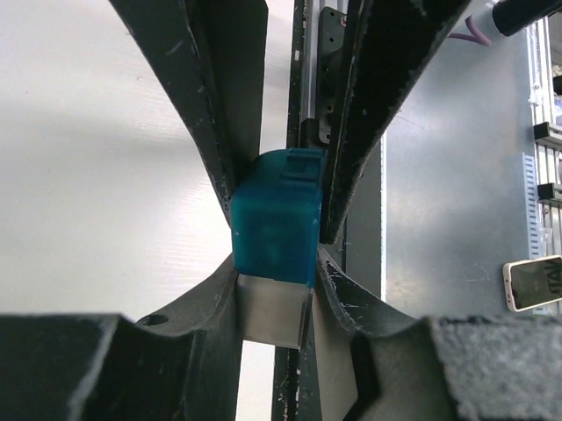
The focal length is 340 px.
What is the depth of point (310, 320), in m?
0.12
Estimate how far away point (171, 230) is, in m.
0.36
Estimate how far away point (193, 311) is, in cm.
8.0
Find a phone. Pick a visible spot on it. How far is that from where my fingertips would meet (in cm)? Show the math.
Where the fingertips would meet: at (279, 254), depth ~ 14.9 cm
Phone: at (536, 282), depth ~ 59.0 cm
Ahead = object depth - fingertip depth = 59.0 - 14.9 = 44.1 cm
Right of the fingertips ~ 43.9 cm
Down from the fingertips ~ 10.3 cm
Distance = sqrt(ahead**2 + right**2 + down**2) = sqrt(44.1**2 + 43.9**2 + 10.3**2) = 63.1 cm
